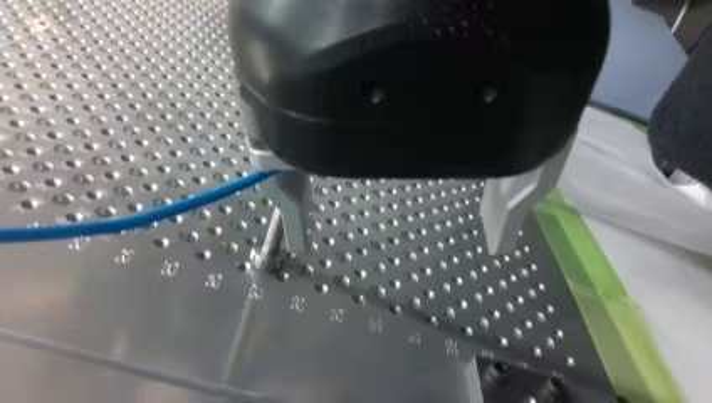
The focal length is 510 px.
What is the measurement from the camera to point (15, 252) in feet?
0.689

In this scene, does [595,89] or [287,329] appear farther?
[595,89]

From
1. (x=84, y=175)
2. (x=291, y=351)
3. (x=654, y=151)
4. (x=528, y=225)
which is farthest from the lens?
(x=654, y=151)

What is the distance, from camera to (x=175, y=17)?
19.37 inches

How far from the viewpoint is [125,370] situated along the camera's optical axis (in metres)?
0.185

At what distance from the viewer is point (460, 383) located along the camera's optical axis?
237 millimetres

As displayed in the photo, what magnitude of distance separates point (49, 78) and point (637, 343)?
0.404 meters

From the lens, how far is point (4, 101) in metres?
0.294

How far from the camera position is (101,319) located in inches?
7.81

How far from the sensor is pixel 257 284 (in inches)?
9.55

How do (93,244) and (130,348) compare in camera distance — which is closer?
(130,348)

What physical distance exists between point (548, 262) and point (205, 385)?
25.2 centimetres

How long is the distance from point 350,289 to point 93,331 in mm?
118

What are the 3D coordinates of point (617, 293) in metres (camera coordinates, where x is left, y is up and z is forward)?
(-0.177, -0.052, 0.355)

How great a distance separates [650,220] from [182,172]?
1.477 feet

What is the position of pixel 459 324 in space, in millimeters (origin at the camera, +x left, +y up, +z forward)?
(-52, -57, 270)

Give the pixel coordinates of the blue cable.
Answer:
[143,220]

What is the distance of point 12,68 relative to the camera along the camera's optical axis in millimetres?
322
